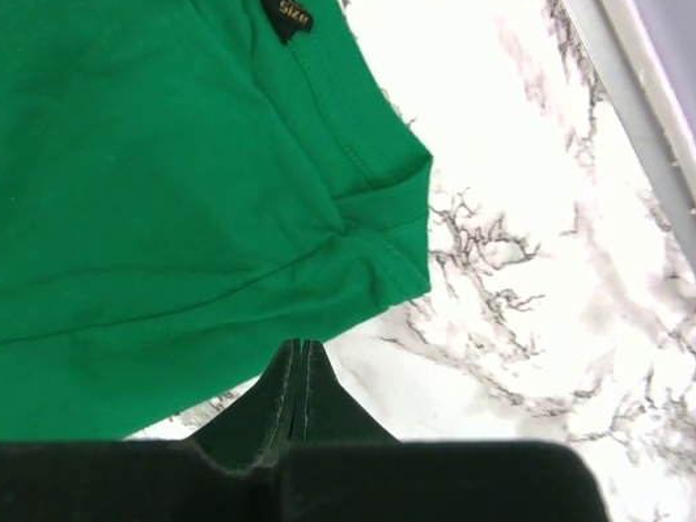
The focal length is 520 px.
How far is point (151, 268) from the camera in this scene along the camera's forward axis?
0.186 m

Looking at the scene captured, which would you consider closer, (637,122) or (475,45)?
(475,45)

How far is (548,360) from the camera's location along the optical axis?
282 mm

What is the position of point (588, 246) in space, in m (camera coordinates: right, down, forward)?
(0.124, -0.007, 0.272)

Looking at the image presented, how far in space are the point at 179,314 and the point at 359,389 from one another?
0.093 m

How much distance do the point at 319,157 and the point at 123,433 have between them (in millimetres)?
130

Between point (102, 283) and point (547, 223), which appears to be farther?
point (547, 223)

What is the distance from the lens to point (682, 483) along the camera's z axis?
358 mm

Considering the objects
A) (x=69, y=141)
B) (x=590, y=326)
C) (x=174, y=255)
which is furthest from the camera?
(x=590, y=326)

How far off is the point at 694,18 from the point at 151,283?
26.5cm

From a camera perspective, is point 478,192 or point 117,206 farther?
point 478,192

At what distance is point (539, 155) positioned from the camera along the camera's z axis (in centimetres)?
24.7

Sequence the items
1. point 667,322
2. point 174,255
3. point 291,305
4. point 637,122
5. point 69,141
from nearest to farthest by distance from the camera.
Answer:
1. point 69,141
2. point 174,255
3. point 291,305
4. point 637,122
5. point 667,322

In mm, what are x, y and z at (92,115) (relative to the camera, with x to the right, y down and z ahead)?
(-85, -48, 168)

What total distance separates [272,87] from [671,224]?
0.234 meters

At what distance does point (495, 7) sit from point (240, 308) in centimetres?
16.3

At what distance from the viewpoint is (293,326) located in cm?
21.0

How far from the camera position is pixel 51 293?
17.4 centimetres

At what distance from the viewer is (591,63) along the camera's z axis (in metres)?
0.245

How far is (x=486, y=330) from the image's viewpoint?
261 mm

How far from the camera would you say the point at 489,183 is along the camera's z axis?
24.0cm

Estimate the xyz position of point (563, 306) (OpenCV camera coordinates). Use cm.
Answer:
(11.4, 2.4, 27.6)

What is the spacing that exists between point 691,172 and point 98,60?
0.965 ft
